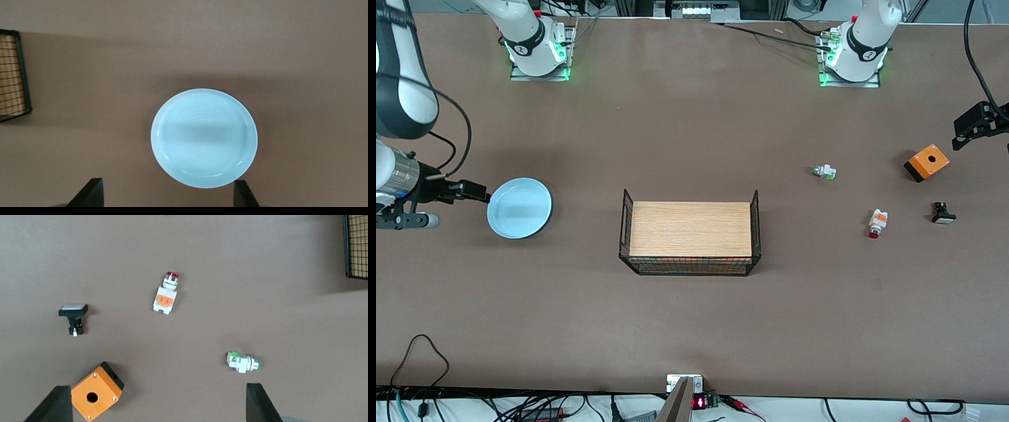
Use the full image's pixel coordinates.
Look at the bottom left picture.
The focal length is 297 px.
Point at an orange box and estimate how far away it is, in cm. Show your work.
Position in the image: (96, 391)
Opposite edges: (84, 378), (109, 407)
Apparent span = √((109 − 84)² + (407 − 378)²) = 38 px
Actual span ≈ 7.6 cm
Depth = focal length × actual span / apparent span = 297 × 7.6 / 38 = 59.4 cm
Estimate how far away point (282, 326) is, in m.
0.612
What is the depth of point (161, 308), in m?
0.589
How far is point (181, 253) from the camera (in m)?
0.600
